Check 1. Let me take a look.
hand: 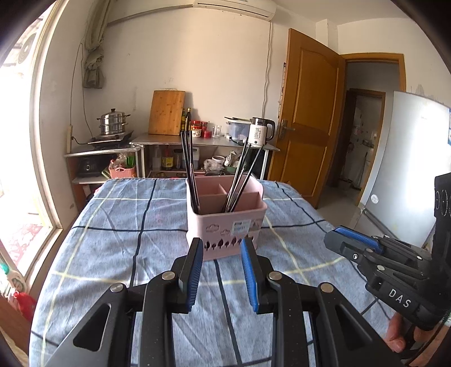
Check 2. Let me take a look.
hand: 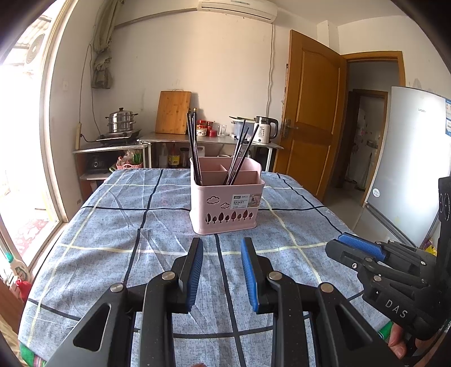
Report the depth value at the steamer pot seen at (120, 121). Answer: 1.18 m
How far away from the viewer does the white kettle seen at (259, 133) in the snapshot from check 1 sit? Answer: 1.29 m
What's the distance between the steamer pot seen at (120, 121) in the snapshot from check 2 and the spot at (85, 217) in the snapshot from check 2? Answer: 1.21 m
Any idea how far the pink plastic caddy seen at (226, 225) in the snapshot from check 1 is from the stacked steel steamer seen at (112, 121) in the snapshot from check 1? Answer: 1.38 m
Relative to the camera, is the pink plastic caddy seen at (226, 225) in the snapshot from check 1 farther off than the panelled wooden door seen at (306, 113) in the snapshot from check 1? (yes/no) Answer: no
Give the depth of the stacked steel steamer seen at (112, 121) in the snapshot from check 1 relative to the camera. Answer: 1.10 m
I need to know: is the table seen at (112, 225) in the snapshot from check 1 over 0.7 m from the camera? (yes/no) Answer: no
